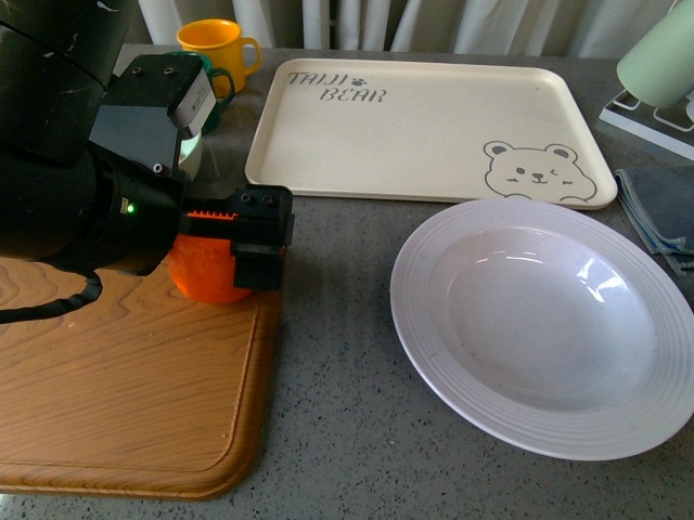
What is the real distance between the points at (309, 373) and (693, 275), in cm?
35.5
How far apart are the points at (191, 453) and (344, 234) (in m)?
0.223
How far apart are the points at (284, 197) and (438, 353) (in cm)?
15.1
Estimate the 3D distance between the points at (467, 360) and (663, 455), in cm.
13.9
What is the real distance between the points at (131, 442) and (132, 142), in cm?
18.3
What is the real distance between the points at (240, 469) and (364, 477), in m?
0.079
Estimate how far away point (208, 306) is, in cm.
32.9
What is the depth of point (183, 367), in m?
0.295
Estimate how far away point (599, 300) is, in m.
0.347
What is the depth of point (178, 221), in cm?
22.5
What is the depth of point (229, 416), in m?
0.278
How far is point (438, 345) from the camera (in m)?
0.298
